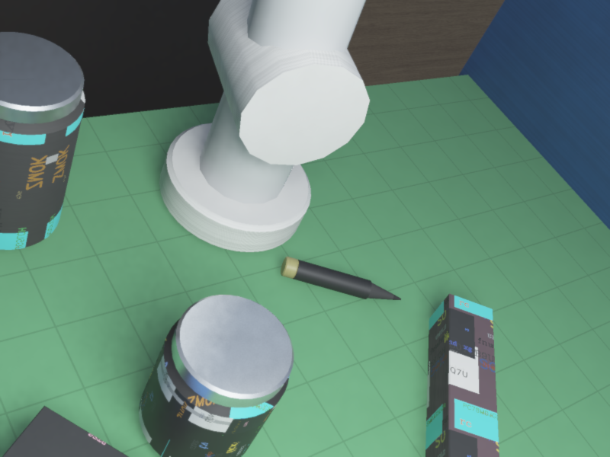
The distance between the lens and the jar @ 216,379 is 486 mm.
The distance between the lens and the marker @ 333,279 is 696 mm.
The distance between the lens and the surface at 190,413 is 499 mm.
